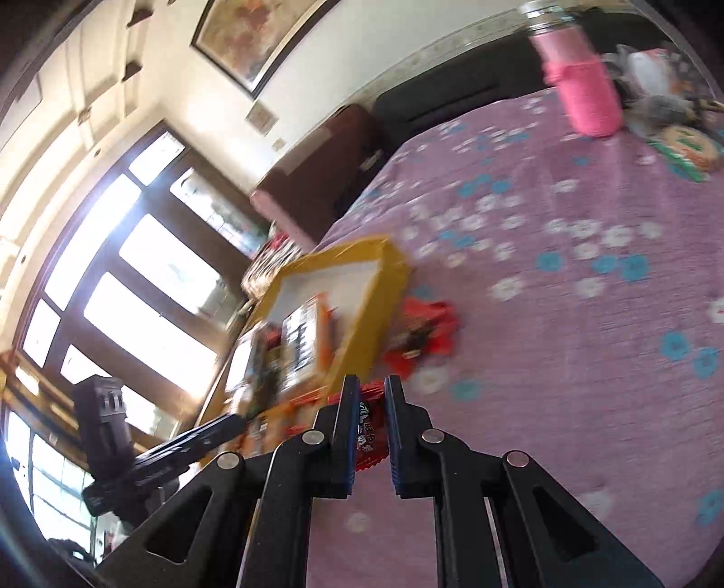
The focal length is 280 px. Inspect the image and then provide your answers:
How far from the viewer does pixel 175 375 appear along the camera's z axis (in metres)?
2.43

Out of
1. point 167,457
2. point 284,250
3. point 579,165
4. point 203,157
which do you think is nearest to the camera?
point 167,457

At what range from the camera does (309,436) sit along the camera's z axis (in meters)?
0.08

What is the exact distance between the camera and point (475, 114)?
0.45 m

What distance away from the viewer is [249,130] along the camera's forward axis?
2081 mm

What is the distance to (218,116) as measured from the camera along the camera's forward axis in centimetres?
196.4

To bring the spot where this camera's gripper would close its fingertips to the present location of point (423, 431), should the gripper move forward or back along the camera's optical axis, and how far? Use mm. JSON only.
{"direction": "back", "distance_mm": 49}

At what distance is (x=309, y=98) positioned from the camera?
1.61 meters

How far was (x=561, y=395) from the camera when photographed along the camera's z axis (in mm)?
129

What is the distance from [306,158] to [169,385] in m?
2.68

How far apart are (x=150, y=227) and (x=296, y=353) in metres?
3.10

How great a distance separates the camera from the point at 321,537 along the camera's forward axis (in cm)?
16.2

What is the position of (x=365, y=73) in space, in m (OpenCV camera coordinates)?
(-0.024, -1.515, 1.290)

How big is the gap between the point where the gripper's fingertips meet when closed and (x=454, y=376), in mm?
85

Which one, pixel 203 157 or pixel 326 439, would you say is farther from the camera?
pixel 203 157

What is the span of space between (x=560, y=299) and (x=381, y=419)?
0.15 m

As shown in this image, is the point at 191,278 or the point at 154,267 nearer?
the point at 154,267

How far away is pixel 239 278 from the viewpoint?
2953 mm

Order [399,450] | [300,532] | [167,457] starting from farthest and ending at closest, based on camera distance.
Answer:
[167,457], [399,450], [300,532]

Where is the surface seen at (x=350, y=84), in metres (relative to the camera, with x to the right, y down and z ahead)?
(-0.122, -1.515, 1.403)

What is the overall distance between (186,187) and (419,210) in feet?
10.72

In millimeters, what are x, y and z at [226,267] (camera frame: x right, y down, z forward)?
(-1620, -494, 2845)

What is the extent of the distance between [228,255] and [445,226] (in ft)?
10.19

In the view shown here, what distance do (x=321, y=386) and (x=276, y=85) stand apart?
2.34 meters

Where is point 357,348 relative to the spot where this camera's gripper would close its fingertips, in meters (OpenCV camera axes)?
(-0.011, -0.006, 0.096)

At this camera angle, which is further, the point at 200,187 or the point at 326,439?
the point at 200,187

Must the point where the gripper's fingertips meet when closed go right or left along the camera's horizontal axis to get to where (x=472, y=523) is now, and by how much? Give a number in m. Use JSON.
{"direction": "right", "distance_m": 0.021}
